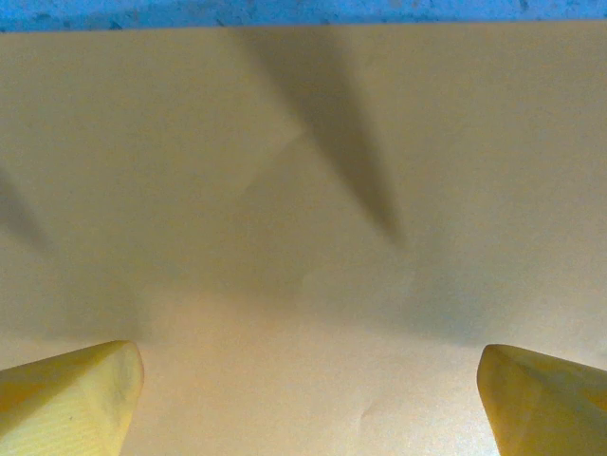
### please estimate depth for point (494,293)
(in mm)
Maybe 97 mm.

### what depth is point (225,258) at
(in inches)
It's about 3.8 in away.

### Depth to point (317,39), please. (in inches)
About 3.2 in from the camera.

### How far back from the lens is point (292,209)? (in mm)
91 mm, roughly.

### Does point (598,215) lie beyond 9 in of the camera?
no

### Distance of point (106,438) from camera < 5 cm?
no

